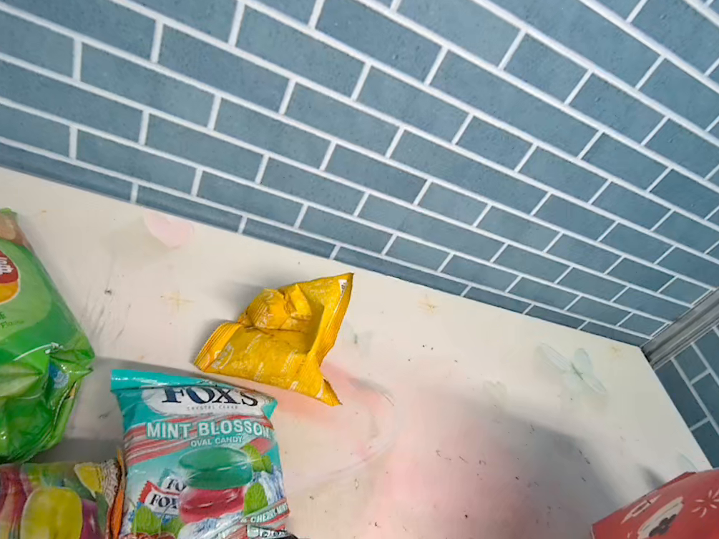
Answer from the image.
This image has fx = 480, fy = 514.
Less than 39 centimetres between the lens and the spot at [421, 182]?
No
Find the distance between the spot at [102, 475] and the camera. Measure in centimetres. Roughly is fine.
27
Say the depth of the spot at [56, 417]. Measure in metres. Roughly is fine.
0.30
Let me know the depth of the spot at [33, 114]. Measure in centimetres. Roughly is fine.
46
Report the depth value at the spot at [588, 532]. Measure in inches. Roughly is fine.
19
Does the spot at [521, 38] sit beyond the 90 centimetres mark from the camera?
No
